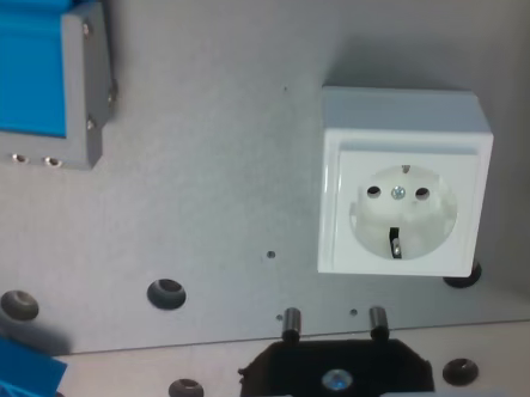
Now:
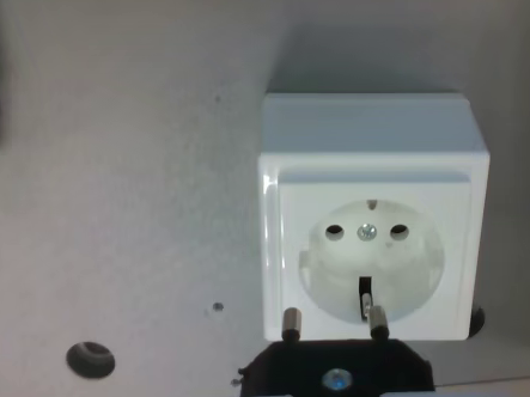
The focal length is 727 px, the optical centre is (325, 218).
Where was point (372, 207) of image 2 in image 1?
[406, 171]
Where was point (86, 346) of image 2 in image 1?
[164, 282]
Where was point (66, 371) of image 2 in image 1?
[145, 303]
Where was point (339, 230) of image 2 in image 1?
[377, 190]
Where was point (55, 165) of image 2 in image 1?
[156, 136]
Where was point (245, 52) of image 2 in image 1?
[310, 53]
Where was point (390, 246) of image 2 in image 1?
[415, 204]
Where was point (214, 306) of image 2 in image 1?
[268, 254]
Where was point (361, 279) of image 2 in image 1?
[391, 229]
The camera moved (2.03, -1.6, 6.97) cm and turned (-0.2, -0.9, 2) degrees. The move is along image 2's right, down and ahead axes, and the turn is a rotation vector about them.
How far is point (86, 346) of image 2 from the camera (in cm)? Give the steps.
Match in image 1: (164, 282)
Lens distortion: small
Without the rotation = (164, 282) rotated by (0.2, 0.9, -2) degrees = (178, 285)
Shift in x = 178 - 86 = 92 px
Pixels from centre = 178 - 325 = -147 px
Depth = (focal length × move right - pixels from centre × move ahead) / shift = (727 × 2.03 - (-147) × 6.97) / 92 = (1475.81 - (-1024.59)) / 92 = 2500.4 / 92 = 27.2 cm
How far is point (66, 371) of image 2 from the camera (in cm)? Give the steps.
Match in image 1: (145, 303)
Lens distortion: small
Without the rotation = (145, 303) rotated by (0.2, 0.9, -2) degrees = (160, 306)
Shift in x = 160 - 66 = 94 px
Pixels from centre = 160 - 325 = -165 px
Depth = (focal length × move right - pixels from centre × move ahead) / shift = (727 × 2.03 - (-165) × 6.97) / 94 = (1475.81 - (-1150.05)) / 94 = 2625.86 / 94 = 27.9 cm
